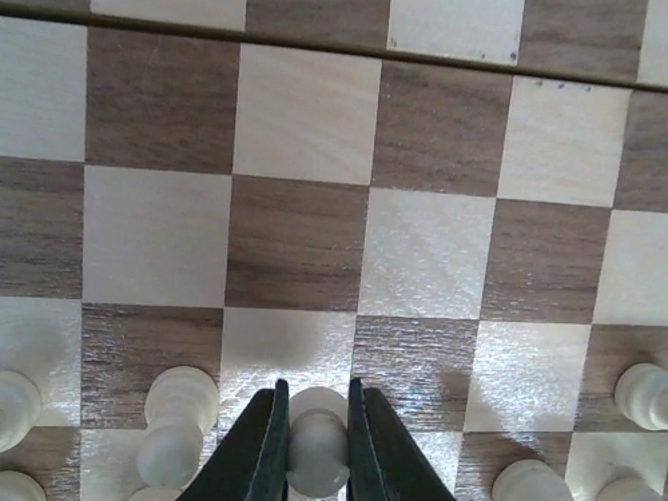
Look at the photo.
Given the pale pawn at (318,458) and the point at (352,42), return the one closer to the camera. pale pawn at (318,458)
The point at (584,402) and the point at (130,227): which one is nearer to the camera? point at (130,227)
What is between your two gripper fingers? A cream-coloured chess piece
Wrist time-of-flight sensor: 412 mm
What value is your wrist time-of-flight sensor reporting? My wrist time-of-flight sensor is reporting 412 mm.
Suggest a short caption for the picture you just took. Gripper reaching for a pale chess piece
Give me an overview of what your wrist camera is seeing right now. I'm looking down at a wooden chessboard with light and dark brown squares, and a seam runs across it near the top of the view. Several cream-coloured chess pieces stand along the lower part of the view. My dark gripper fingers are at the bottom, on either side of one of the pieces.
